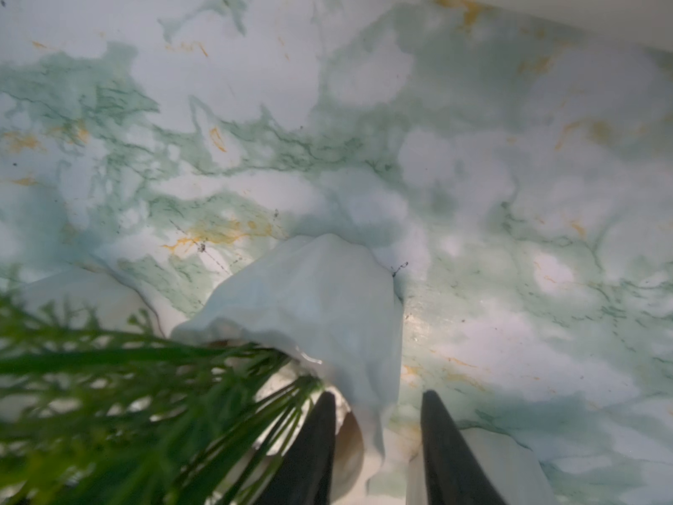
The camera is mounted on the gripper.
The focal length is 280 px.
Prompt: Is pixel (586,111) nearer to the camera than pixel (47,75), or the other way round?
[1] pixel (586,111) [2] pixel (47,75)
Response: [1] pixel (586,111)

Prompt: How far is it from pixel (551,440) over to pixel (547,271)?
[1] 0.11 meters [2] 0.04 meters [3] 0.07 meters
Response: [1] 0.11 meters

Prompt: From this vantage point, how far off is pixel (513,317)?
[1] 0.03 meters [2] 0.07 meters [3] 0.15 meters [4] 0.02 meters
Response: [3] 0.15 meters

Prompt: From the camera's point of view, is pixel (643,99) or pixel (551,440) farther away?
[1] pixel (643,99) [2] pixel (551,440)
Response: [2] pixel (551,440)

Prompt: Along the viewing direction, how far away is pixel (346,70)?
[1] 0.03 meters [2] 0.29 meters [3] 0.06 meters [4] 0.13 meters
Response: [4] 0.13 meters

